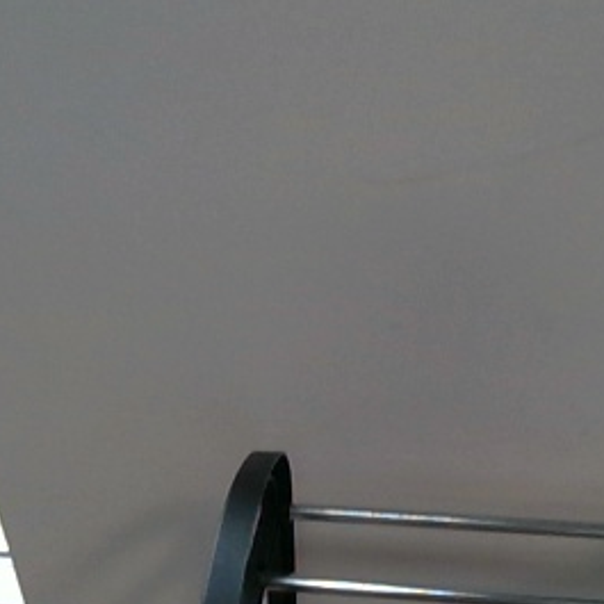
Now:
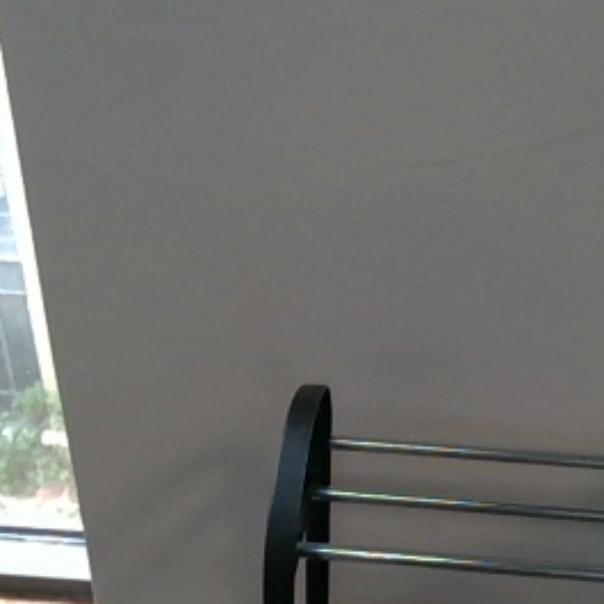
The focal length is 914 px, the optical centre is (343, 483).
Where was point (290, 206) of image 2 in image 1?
[234, 237]
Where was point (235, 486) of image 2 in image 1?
[188, 554]
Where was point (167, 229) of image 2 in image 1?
[89, 266]
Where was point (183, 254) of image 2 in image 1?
[110, 295]
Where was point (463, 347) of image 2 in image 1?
[448, 398]
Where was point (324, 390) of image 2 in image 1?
[279, 458]
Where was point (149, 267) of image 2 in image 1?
[70, 311]
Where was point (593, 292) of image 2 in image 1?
[602, 333]
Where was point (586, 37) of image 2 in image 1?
[592, 26]
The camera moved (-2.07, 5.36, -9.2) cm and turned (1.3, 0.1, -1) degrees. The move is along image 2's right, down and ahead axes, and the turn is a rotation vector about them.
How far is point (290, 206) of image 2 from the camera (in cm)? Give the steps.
Same point in image 1: (234, 237)
Lens distortion: small
With the camera's turn undone = (234, 237) rotated by (-1.3, -0.1, 1) degrees = (237, 257)
Parallax in x = 237 - 290 = -53 px
Pixels from centre = 237 - 343 = -106 px
Depth = (focal length * move right - pixels from centre * move ahead) / parallax = (914 * (-2.07) - (-106) * (-9.2)) / (-53) = (-1891.98 - 975.2) / (-53) = -2867.18 / (-53) = 54.1 cm
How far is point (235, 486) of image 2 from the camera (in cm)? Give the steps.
Same point in image 1: (188, 554)
Lens distortion: small
With the camera's turn undone = (188, 554) rotated by (-1.3, -0.1, 1) degrees = (185, 572)
Parallax in y = 572 - 486 = 86 px
Pixels from centre = 572 - 483 = 89 px
Depth = (focal length * move down - pixels from centre * move ahead) / parallax = (914 * 5.36 - 89 * (-9.2)) / 86 = (4899.04 - (-818.8)) / 86 = 5717.84 / 86 = 66.5 cm
